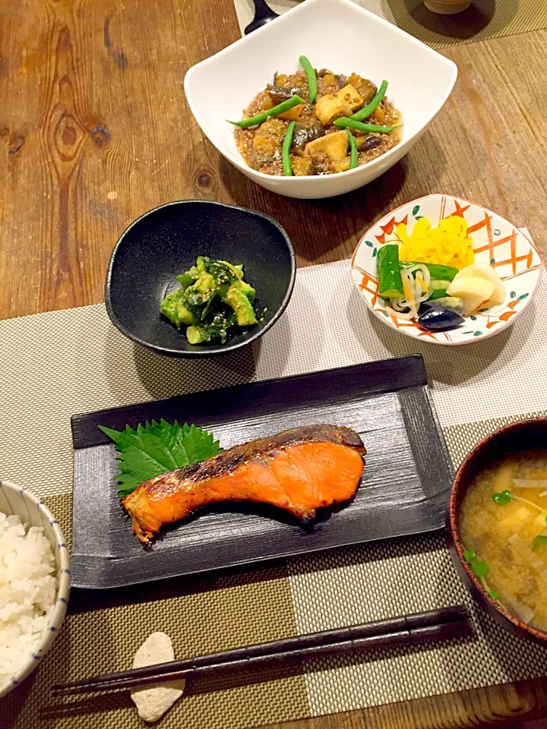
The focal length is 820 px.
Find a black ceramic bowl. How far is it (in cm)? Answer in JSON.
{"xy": [181, 251], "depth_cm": 55.1}
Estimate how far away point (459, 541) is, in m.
0.392
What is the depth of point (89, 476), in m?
0.482
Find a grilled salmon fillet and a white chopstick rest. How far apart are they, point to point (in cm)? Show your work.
Grilled salmon fillet: pixel (256, 478), depth ~ 45.6 cm
White chopstick rest: pixel (159, 692), depth ~ 42.9 cm
Offset across the image ~ 11.9 cm
Depth offset = 45.6 - 42.9 = 2.7 cm
Distance = sqrt(offset across the image**2 + depth offset**2) = sqrt(11.9**2 + 2.7**2) = 12.2 cm
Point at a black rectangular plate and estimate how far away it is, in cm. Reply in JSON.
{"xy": [257, 528], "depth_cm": 45.7}
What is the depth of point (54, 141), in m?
0.649
